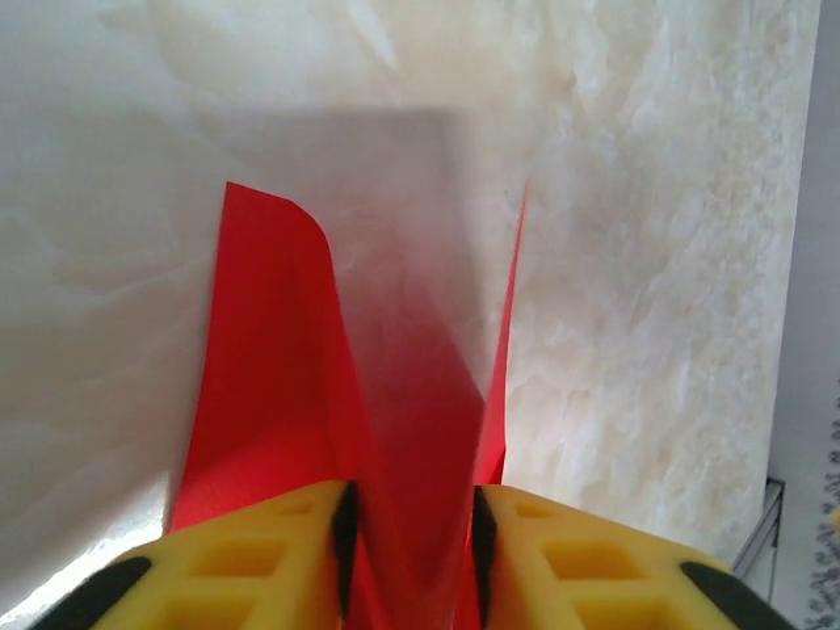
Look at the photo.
To center on the red paper at column 284, row 423, the arm must translate left.
Measured along the approach axis, the fingertips are short of the red paper at column 284, row 423 by 23 mm.
